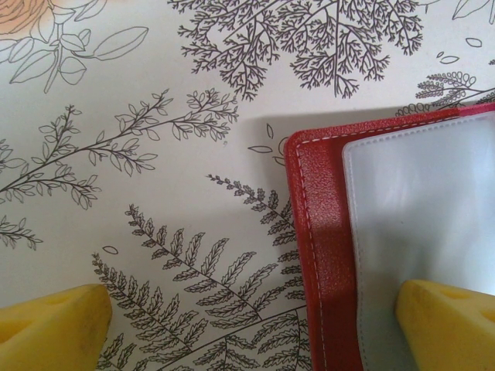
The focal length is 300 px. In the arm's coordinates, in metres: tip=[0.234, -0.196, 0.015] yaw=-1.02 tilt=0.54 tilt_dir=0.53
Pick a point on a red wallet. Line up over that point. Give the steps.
Red wallet: at (313, 151)
Going straight down, the gripper lands at: (255, 292)
Offset right in the image ≈ 0.018 m
Offset up in the image ≈ 0.044 m
Image right, in the arm's axes = (cos(yaw), sin(yaw)) = (cos(-1.02), sin(-1.02)) = (0.523, -0.852)
Image up, in the arm's axes = (-sin(yaw), cos(yaw)) = (0.852, 0.523)
Move = offset right × image right + offset up × image up = 0.018 × (0.523, -0.852) + 0.044 × (0.852, 0.523) = (0.047, 0.008) m
New position = tip + move = (0.234, -0.196) + (0.047, 0.008) = (0.281, -0.188) m
Distance to move = √(0.047² + 0.008²) = 0.048 m
Lined up to begin with (within 0.02 m)? 0.048 ≥ 0.02, so no
